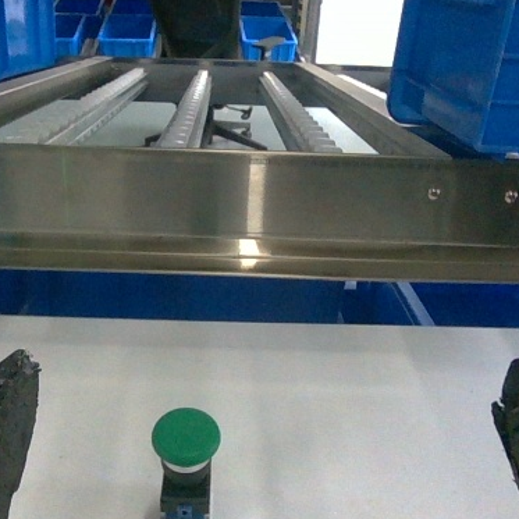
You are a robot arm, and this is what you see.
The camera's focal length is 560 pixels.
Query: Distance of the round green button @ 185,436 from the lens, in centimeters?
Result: Roughly 30.9 centimeters.
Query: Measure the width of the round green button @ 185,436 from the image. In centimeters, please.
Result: Roughly 3.8 centimeters.
